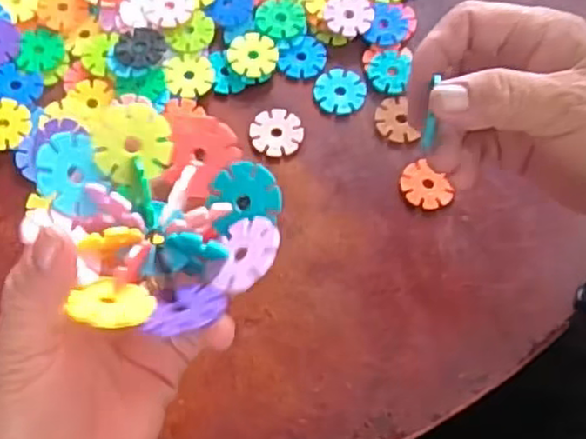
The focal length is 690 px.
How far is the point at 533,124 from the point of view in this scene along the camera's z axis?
28.3cm

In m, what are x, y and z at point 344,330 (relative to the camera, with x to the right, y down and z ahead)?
(0.028, 0.062, 0.379)

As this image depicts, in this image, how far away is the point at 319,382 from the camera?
0.365 m

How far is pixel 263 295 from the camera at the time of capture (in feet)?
1.246

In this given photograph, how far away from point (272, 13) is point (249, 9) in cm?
1.5

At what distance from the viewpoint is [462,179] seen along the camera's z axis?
1.041 ft

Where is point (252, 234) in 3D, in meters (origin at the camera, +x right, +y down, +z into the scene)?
(-0.016, 0.006, 0.265)

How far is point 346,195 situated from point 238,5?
0.146m

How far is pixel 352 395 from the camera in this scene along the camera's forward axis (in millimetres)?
362

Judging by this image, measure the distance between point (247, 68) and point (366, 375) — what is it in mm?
202

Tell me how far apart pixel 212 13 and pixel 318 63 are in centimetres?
7.5

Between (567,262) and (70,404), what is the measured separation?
0.286 meters

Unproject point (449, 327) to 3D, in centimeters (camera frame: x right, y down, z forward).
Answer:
(8.6, 6.0, 38.1)

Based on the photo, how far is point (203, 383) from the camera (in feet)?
1.180

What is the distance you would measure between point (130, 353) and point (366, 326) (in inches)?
5.81

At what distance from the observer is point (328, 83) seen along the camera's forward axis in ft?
1.444

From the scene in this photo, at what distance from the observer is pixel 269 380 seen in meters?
0.364

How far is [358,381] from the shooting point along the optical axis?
366 mm
